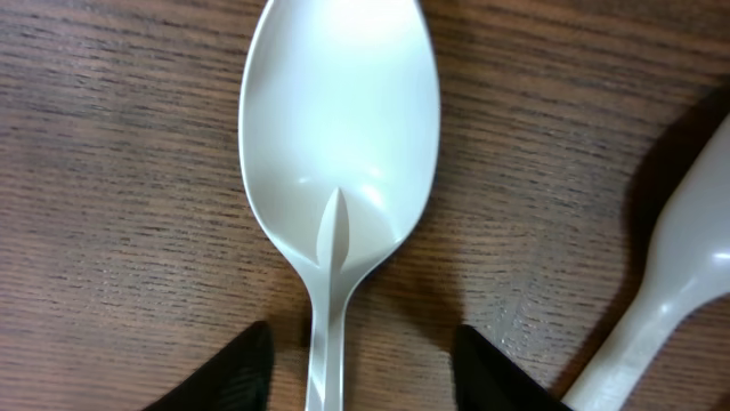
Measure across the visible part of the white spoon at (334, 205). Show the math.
True size ≈ 3.7 cm
Edges: (251, 205), (424, 205)
Size in pixels = 424 − 251 = 173 px
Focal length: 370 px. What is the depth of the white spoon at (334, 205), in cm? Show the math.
Depth = focal length × true size / size in pixels = 370 × 3.7 / 173 = 7.9 cm
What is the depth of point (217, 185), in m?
0.08
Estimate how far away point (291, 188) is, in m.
0.08
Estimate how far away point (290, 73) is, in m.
0.07
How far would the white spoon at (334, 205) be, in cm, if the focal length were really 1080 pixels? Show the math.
Depth = focal length × true size / size in pixels = 1080 × 3.7 / 173 = 23.1 cm
